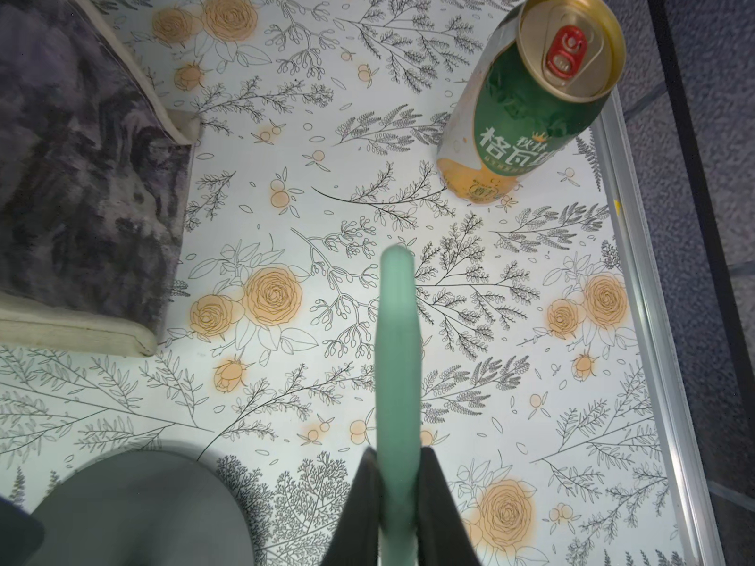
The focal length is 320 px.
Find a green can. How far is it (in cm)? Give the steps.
Pixel: (551, 63)
Endpoints: (476, 67), (584, 129)
Span in the image = √((584 - 476)² + (129 - 67)²) = 125 px
True span ≈ 6.2 cm
Distance = focal length × true span / span in the image = 320 × 6.2 / 125 = 15.9 cm
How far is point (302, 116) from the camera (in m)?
0.245
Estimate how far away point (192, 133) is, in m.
0.224
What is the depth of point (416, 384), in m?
0.078
